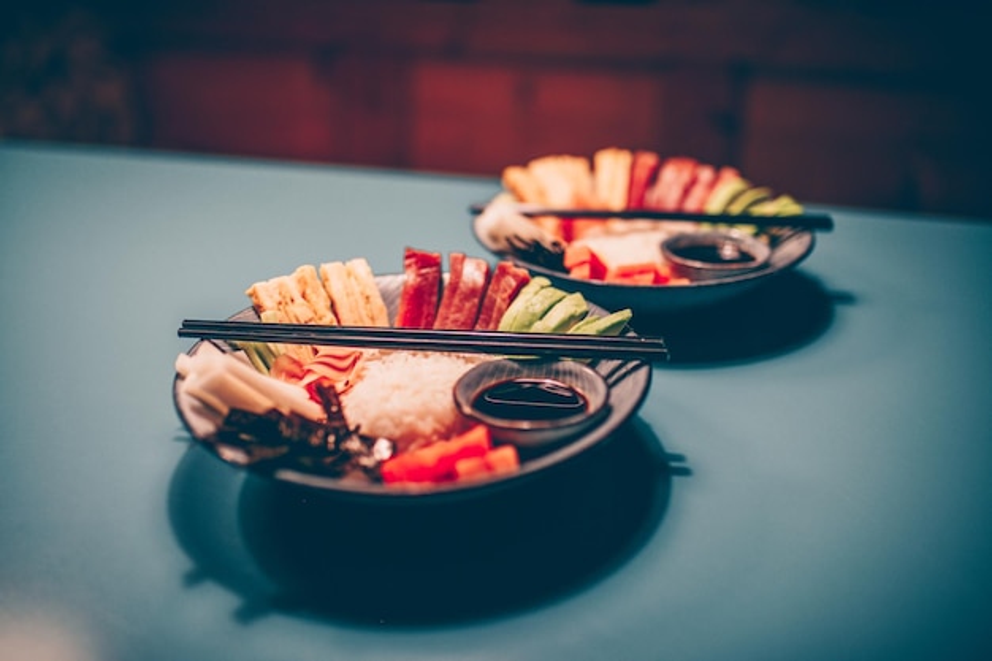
- the small sauce dish located at column 533, row 400 major axis length: 7 centimetres
- the sliced avocado located at column 602, row 324 range from camera: 69 centimetres
- length of the chopstick located at column 436, row 338: 24 centimetres
